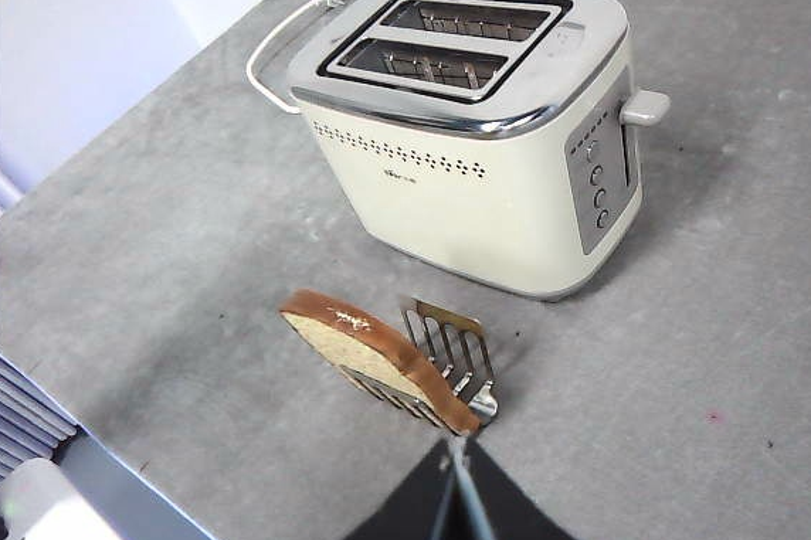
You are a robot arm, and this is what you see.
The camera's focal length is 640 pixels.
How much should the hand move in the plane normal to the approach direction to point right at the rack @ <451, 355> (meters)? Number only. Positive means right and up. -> [-0.004, -0.129]
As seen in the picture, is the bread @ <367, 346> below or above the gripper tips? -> above
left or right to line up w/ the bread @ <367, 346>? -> left
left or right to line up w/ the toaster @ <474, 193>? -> right
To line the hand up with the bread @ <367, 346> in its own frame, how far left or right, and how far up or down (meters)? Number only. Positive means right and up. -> [-0.051, -0.068]
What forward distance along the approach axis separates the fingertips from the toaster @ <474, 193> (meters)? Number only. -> 0.334
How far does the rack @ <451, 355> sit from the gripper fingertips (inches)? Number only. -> 15.1
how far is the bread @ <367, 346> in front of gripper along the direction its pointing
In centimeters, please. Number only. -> 23.2
